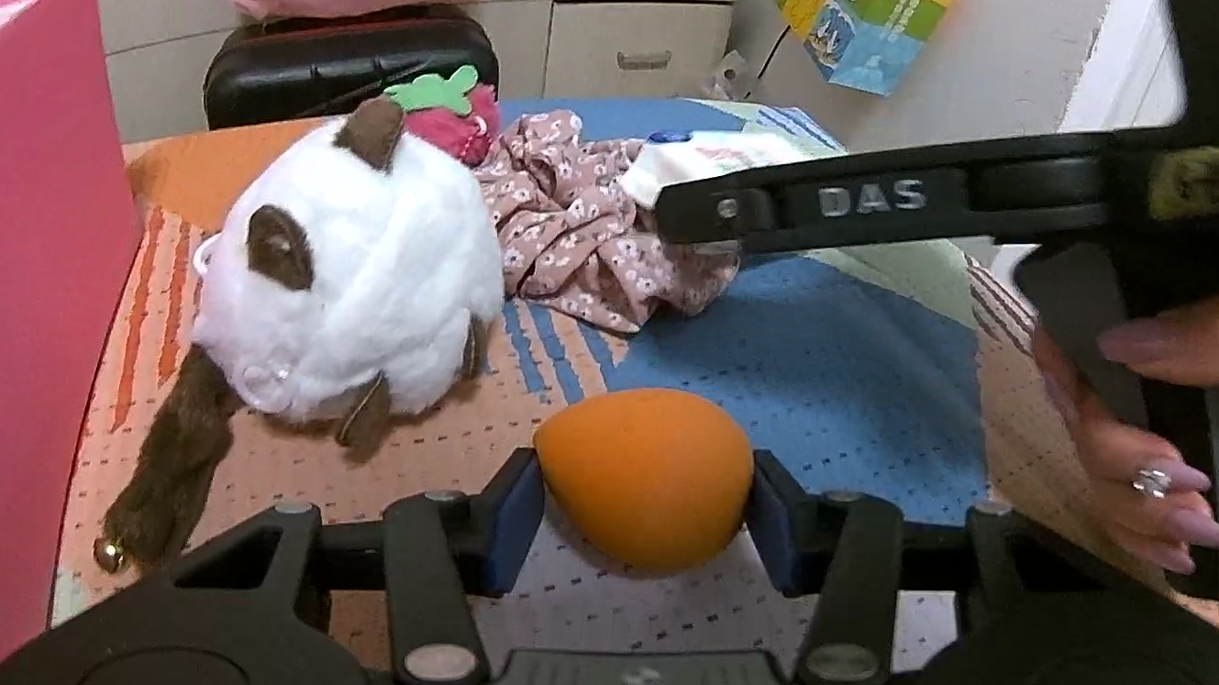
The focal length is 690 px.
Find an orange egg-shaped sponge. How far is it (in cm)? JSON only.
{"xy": [647, 469], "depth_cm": 12.6}
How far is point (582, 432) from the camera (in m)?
0.133
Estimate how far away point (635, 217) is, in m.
0.220
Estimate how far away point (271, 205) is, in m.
0.131
